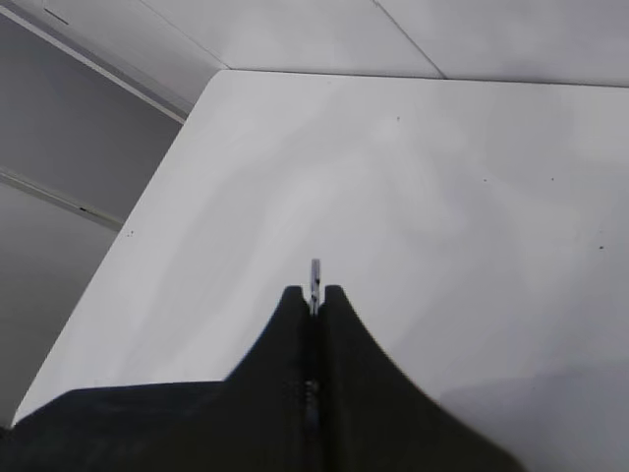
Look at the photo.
**Question:** Is the distance from the camera to point (139, 229) greater than the distance to point (230, 194)? (yes/no)
**Answer:** yes

**Question:** How far off is point (574, 94) from whoever took this picture?
**Answer:** 26 cm

**Question:** Checking: how far is point (153, 183) from my camera right now?
**Answer:** 67 cm

**Question:** Which is closer: point (87, 24), point (533, 312)?
**Answer:** point (533, 312)

**Question:** Please determine how far apart point (293, 301) and point (87, 24) are.
**Answer:** 78 cm

**Question:** How far off is point (293, 301) from whoever took this picture?
**Answer:** 11 cm

